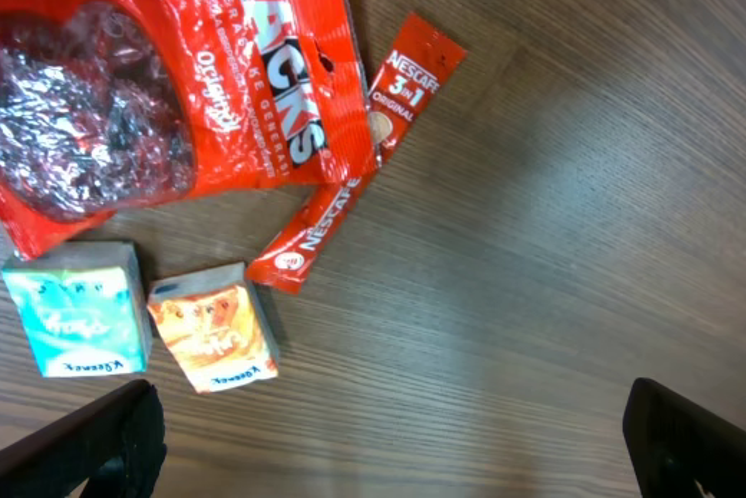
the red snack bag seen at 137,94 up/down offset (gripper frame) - 5 cm up
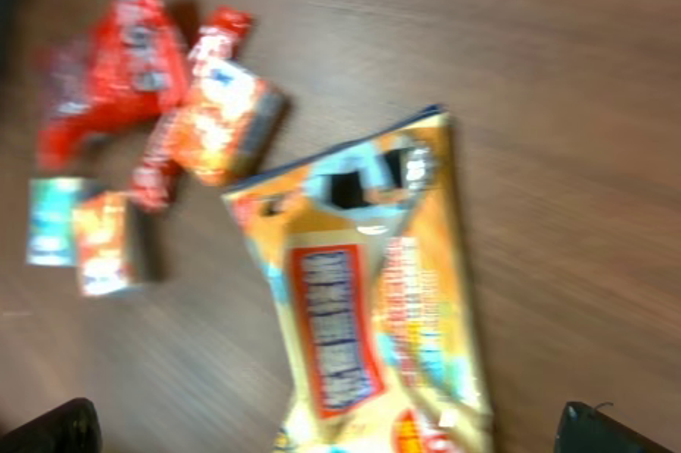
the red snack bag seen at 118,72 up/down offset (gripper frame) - 5 cm up
